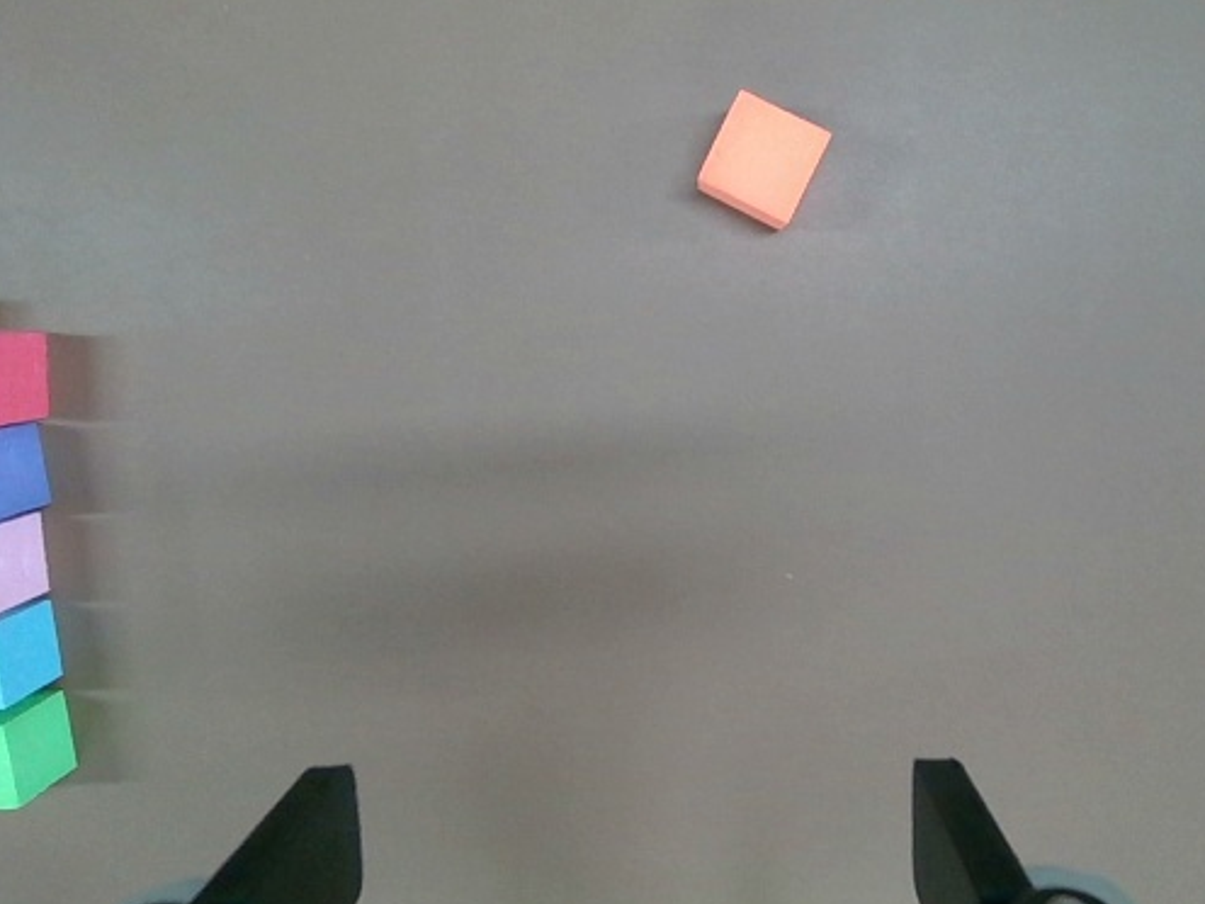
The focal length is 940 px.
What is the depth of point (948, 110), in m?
0.616
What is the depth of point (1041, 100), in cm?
61.3
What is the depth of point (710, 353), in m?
0.644
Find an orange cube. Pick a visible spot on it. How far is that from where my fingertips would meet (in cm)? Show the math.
Where the fingertips would meet: pixel (636, 778), depth ≈ 16.4 cm
Orange cube: pixel (764, 161), depth ≈ 56.6 cm
Forward = object depth - fingertip depth = 56.6 - 16.4 = 40.2 cm
Right of the fingertips ≈ 5.0 cm
Down from the fingertips ≈ -22.5 cm
Total distance = √(forward² + right² + down²) = √(40.2² + 5.0² + (-22.5)²) = 46.3 cm
